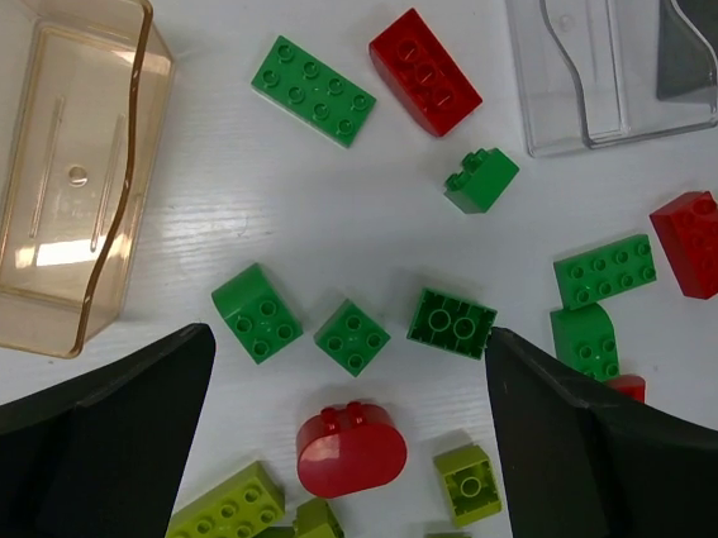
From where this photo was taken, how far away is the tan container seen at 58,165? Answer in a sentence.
I'd estimate 0.269 meters.
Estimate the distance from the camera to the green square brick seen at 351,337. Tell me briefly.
Close to 0.282 meters.
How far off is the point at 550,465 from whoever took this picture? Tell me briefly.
About 0.090 meters.
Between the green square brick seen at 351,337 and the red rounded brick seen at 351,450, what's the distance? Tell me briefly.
Close to 0.063 meters.
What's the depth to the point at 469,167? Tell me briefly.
Estimated at 0.284 meters.
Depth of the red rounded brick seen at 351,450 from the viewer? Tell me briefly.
Looks like 0.276 meters.
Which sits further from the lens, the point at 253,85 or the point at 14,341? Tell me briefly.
The point at 253,85.
